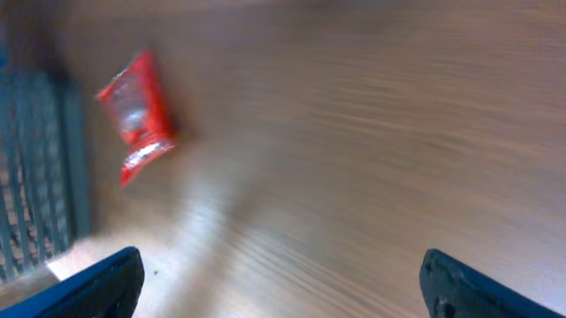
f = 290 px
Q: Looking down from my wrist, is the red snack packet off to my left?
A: yes
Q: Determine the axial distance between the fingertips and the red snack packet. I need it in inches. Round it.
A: 12
